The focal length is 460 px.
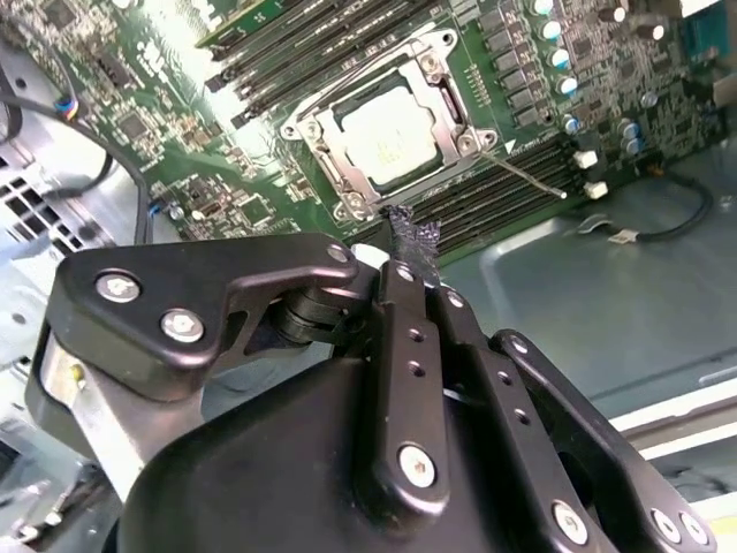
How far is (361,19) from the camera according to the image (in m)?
0.218

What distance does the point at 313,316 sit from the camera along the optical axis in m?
0.109

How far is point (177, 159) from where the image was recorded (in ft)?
0.850

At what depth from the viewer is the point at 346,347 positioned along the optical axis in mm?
113

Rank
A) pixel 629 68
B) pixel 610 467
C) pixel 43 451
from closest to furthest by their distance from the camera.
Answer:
pixel 610 467, pixel 629 68, pixel 43 451

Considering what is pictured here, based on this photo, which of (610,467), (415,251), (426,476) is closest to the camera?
(426,476)

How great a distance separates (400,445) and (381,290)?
0.051 m

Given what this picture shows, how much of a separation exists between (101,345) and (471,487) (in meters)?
0.061

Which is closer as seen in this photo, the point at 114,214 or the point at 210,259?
the point at 210,259

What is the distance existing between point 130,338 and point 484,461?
0.060m

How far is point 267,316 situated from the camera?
109mm

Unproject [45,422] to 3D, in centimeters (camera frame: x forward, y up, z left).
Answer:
(8.2, -2.7, 5.8)

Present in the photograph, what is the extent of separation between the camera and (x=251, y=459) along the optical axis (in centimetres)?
6.0

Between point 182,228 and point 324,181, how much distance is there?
0.308ft

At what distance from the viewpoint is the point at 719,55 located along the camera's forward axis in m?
0.219

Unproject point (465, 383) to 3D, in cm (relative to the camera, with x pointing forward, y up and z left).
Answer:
(9.4, -2.2, -2.0)

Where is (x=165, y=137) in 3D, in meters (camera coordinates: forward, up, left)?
(0.253, 0.076, 0.112)

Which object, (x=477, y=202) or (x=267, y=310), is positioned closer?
(x=267, y=310)

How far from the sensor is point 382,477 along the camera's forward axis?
59mm

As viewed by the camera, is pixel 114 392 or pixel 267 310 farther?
pixel 267 310

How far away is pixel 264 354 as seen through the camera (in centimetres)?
10.4

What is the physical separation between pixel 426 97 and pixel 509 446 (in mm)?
199

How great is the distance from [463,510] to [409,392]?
0.062 ft
